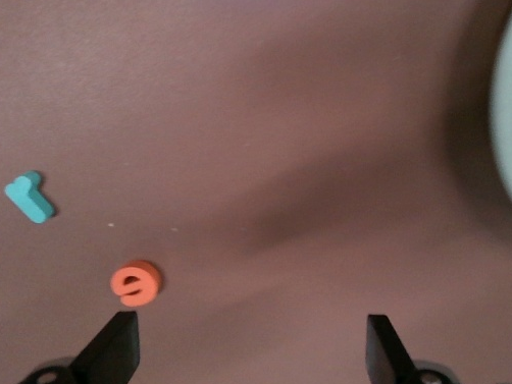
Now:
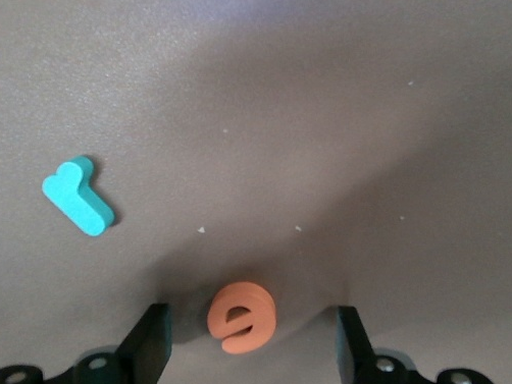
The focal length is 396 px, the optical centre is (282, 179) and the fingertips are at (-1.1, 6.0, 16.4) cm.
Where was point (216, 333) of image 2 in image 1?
[117, 292]
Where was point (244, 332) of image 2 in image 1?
[136, 293]
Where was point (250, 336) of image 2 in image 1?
[140, 296]
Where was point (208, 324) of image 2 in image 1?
[111, 285]
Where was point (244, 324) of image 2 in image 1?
[136, 288]
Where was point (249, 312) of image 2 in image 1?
[139, 280]
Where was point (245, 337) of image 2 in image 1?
[136, 296]
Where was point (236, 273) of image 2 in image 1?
[133, 254]
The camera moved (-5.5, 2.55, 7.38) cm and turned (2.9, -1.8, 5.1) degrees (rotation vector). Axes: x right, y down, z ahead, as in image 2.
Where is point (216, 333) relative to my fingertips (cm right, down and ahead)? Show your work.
Same point in image 1: (117, 292)
Lens distortion: small
Corrected for the turn = (117, 292) rotated by (-2.9, 1.8, -5.1) degrees = (140, 326)
Parallax in x = 140 - 216 = -76 px
Pixels from centre = 140 - 282 = -142 px
Depth = (focal length * move right - pixels from centre * move ahead) / parallax = (396 * (-5.5) - (-142) * 7.38) / (-76) = (-2178 - (-1047.96)) / (-76) = -1130.04 / (-76) = 14.9 cm
Right of the camera = (x - centre x) * depth / focal length = (216 - 282) * 14.9 / 396 = -2.5 cm
Down from the camera = (y - centre y) * depth / focal length = (333 - 179) * 14.9 / 396 = 5.8 cm
From the fingertips = (right, down, depth) - fingertips = (-2.5, 5.8, 14.9) - (-1.1, 6.0, 16.4) = (-1.4, -0.2, -1.5) cm
Is that point where the fingertips would close? yes
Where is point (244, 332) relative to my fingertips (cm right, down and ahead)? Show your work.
Same point in image 1: (136, 293)
Lens distortion: small
Corrected for the turn = (136, 293) rotated by (-2.9, 1.8, -5.1) degrees = (159, 326)
Parallax in x = 159 - 244 = -85 px
Pixels from centre = 159 - 282 = -123 px
Depth = (focal length * move right - pixels from centre * move ahead) / parallax = (396 * (-5.5) - (-123) * 7.38) / (-85) = (-2178 - (-907.74)) / (-85) = -1270.26 / (-85) = 14.9 cm
Right of the camera = (x - centre x) * depth / focal length = (244 - 282) * 14.9 / 396 = -1.4 cm
Down from the camera = (y - centre y) * depth / focal length = (332 - 179) * 14.9 / 396 = 5.8 cm
From the fingertips = (right, down, depth) - fingertips = (-1.4, 5.8, 14.9) - (-1.1, 6.0, 16.4) = (-0.3, -0.2, -1.5) cm
Is that point where the fingertips would close? yes
